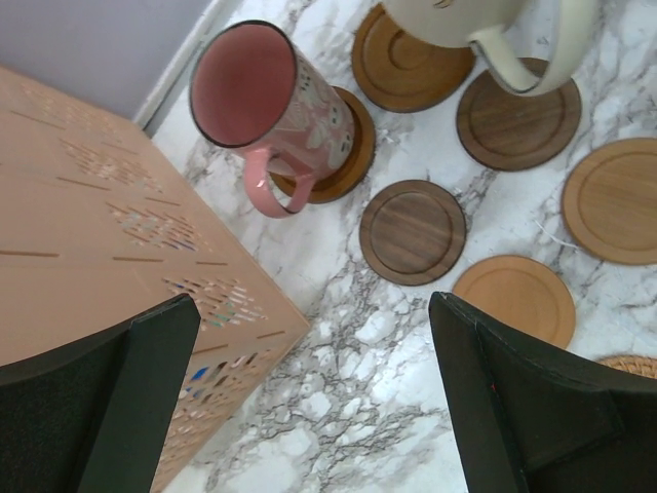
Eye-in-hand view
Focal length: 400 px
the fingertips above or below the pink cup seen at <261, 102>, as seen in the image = Below.
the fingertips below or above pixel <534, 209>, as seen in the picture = Below.
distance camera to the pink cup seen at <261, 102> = 12.3 in.
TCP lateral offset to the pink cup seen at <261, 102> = 1.8 in to the left.
